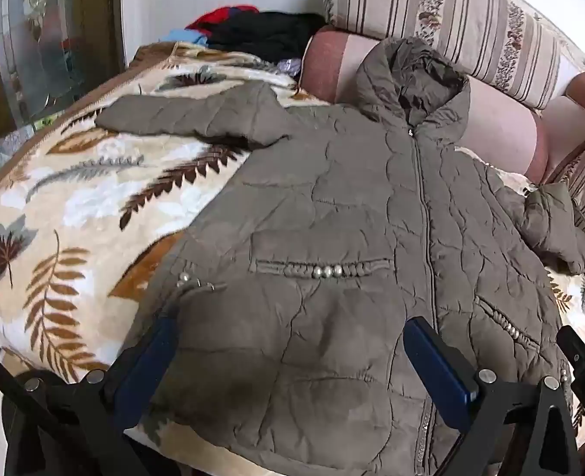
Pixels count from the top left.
the point at <133, 256> camera depth:
26.0 centimetres
Euclidean distance the point at <266, 210> to the point at <403, 87>:
49.0 centimetres
far object the point at <176, 130> vs the point at <403, 87>:
The point at <403, 87>
the point at <133, 256> to the point at <207, 187> dist:
14.5 centimetres
viewer distance to the point at <266, 210>:
29.7 centimetres
the point at <422, 225> distance from lens:
32.3 centimetres
the point at <207, 187> range from camera:
35.5 centimetres
the point at <233, 386> distance from lens:
16.9 centimetres
